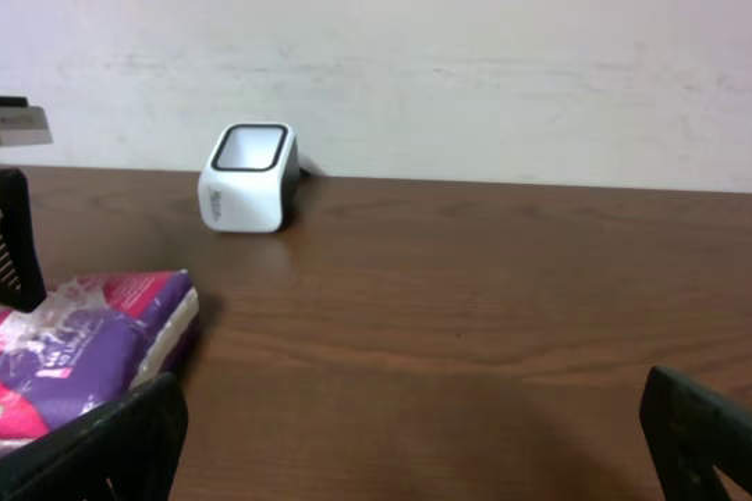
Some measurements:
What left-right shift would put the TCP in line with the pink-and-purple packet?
left by 19.4 centimetres

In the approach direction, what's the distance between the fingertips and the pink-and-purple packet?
about 12.6 centimetres

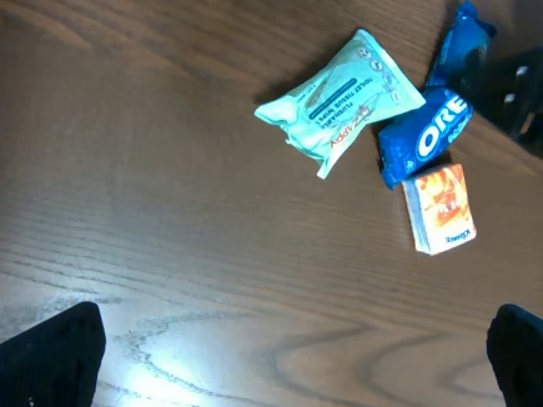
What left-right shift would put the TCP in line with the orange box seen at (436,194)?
right by 12.7 centimetres

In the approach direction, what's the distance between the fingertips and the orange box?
about 25.0 centimetres

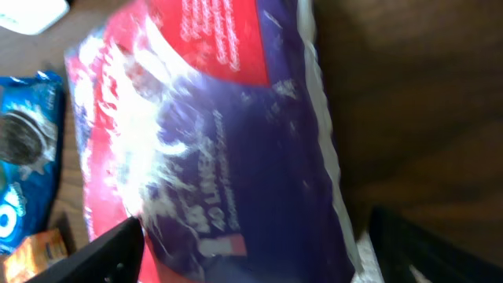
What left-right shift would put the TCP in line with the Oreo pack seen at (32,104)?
left by 18.5 centimetres

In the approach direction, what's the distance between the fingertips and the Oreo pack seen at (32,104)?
about 13.5 centimetres

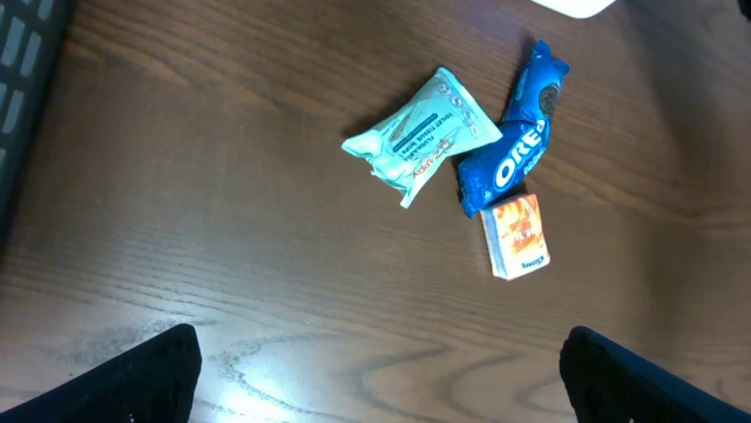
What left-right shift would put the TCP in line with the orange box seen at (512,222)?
right by 12.7 centimetres

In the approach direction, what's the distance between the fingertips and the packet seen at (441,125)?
about 24.8 centimetres

